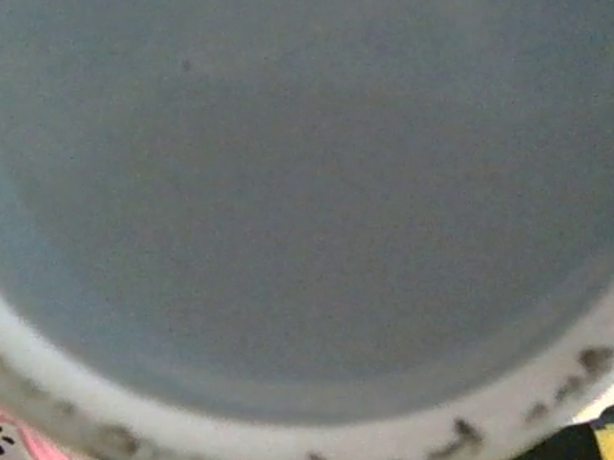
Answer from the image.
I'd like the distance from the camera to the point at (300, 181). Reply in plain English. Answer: The z-distance from the camera to the point at (300, 181) is 64 mm.
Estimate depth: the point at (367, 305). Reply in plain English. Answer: The camera's distance to the point at (367, 305) comes out to 62 mm.
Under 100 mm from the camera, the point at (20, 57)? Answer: yes
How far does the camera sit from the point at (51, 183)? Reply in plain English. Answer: The point at (51, 183) sits 66 mm from the camera.
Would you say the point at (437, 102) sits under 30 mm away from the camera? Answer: no
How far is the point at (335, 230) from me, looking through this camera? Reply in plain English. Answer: The scene depth at the point at (335, 230) is 63 mm.
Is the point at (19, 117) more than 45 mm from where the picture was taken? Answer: yes
